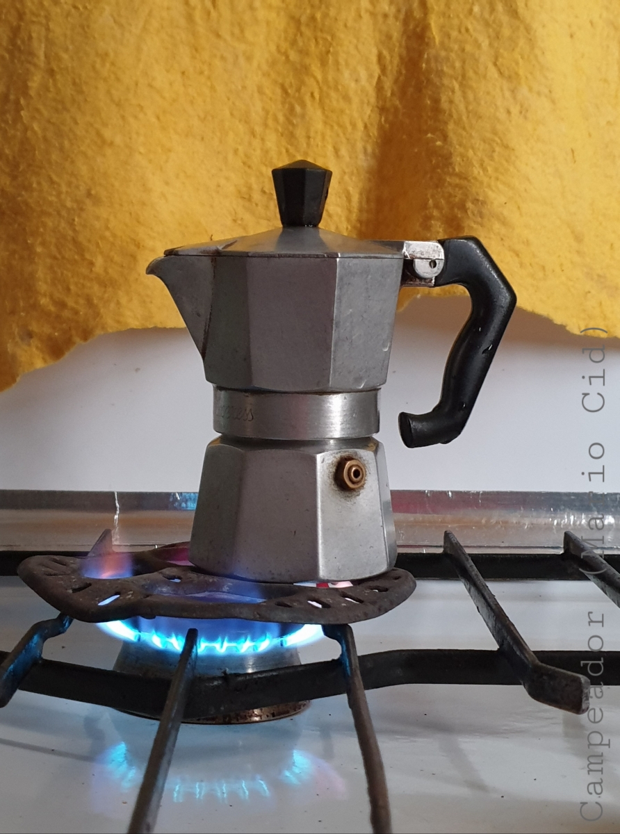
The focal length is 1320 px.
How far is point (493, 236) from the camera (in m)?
0.59
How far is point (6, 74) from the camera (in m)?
0.58
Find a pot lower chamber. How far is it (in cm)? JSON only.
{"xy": [295, 489], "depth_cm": 49.5}
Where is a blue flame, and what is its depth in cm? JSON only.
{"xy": [212, 645], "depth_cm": 47.1}
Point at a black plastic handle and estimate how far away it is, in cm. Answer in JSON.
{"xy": [466, 342], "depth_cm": 51.5}
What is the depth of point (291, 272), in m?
0.48
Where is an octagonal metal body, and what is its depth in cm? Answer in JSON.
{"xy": [288, 308], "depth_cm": 48.8}
